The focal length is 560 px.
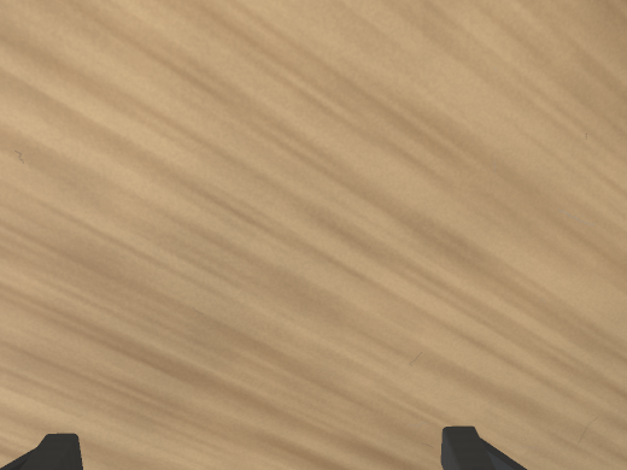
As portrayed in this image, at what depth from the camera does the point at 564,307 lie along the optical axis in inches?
5.72

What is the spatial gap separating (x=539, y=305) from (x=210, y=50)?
3.97 inches

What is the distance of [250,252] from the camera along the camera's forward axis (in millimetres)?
129

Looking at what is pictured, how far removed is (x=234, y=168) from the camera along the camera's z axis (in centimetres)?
12.1

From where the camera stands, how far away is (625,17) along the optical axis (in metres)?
0.12

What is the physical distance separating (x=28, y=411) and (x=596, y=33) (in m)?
0.16

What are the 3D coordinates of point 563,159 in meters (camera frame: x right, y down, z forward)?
(0.057, -0.017, 0.129)

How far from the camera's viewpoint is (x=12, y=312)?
0.419ft

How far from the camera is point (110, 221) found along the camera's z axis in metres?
0.12

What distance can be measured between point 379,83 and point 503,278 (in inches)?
2.29

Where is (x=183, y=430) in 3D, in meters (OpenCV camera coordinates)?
(-0.034, 0.051, 0.146)

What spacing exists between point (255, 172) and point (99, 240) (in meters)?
0.04

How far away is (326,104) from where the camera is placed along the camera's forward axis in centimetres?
11.8

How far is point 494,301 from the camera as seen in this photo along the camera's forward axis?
0.466 ft

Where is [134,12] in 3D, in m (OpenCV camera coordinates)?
(-0.034, -0.042, 0.107)

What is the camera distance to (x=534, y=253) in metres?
0.14

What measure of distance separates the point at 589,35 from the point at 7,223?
0.424 ft
